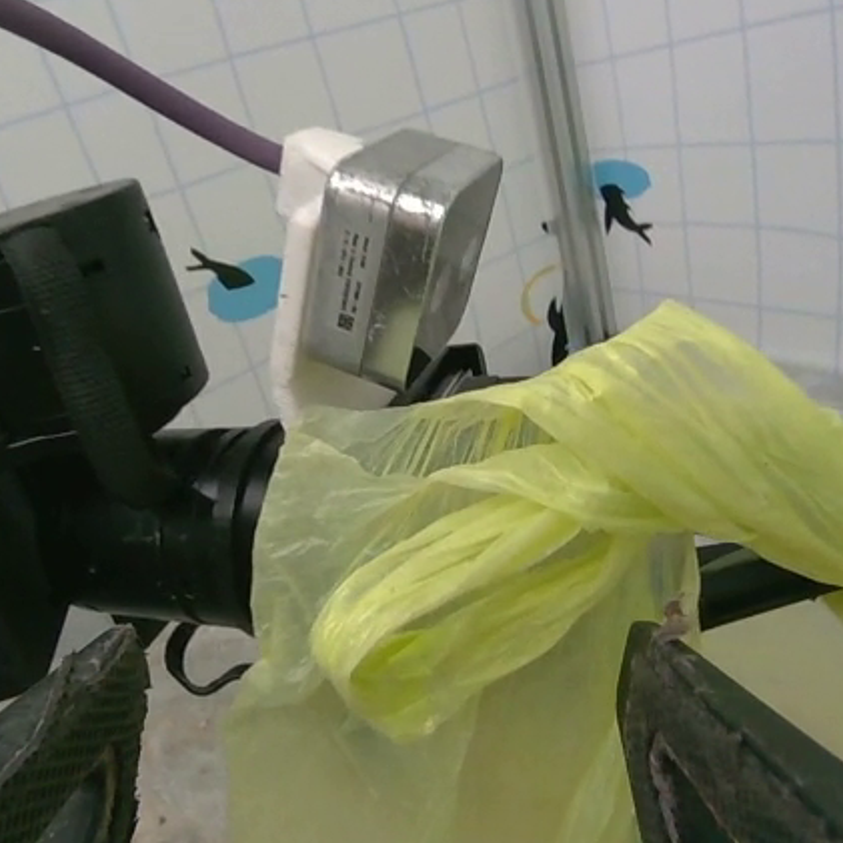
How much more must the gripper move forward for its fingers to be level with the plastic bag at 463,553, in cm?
2.1 cm.

